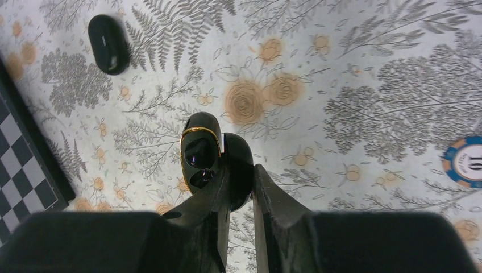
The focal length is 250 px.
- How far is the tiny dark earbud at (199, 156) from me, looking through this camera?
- The camera's distance to the tiny dark earbud at (199, 156) comes out to 131 millimeters.
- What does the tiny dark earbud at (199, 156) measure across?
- Side to side, the width of the tiny dark earbud at (199, 156) is about 17 millimeters.
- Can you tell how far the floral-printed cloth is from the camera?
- The camera's distance to the floral-printed cloth comes out to 212 millimeters.
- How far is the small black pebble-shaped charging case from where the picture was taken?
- Looking through the camera, the small black pebble-shaped charging case is about 266 millimeters away.
